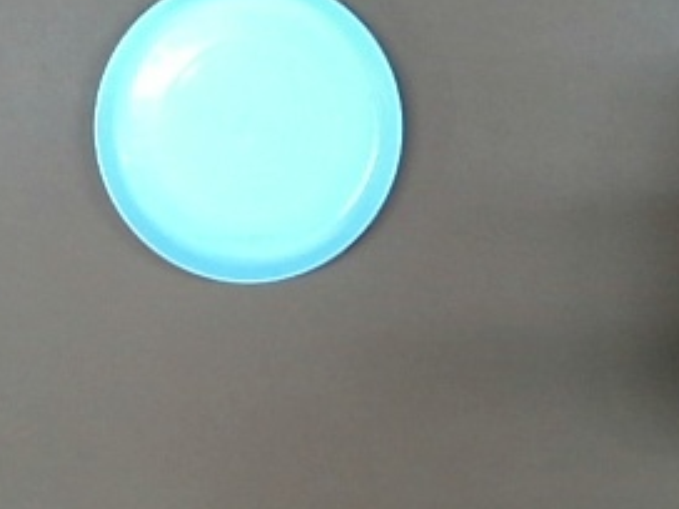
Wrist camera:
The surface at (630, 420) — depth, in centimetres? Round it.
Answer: 63 centimetres
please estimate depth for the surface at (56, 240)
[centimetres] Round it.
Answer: 60 centimetres
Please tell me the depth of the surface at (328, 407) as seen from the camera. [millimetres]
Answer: 623 millimetres
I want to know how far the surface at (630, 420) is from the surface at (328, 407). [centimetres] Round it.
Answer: 19 centimetres
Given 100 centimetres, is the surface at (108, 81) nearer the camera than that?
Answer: Yes
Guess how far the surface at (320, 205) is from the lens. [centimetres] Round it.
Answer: 60 centimetres
